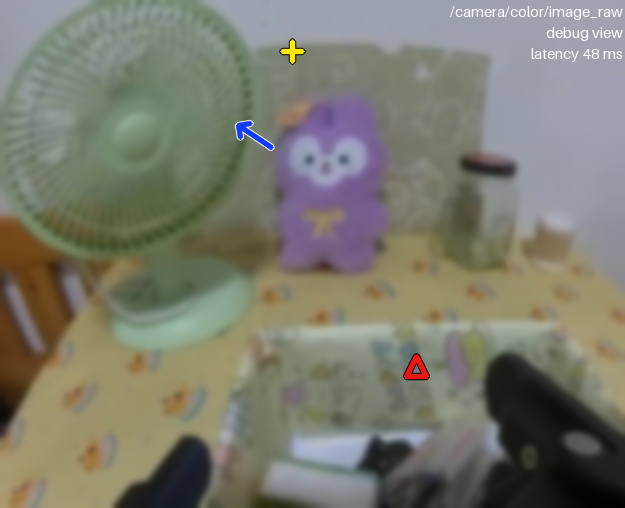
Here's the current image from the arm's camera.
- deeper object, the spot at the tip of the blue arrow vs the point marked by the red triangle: spot at the tip of the blue arrow
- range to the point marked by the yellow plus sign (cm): 48.9
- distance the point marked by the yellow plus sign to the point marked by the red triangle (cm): 43.7
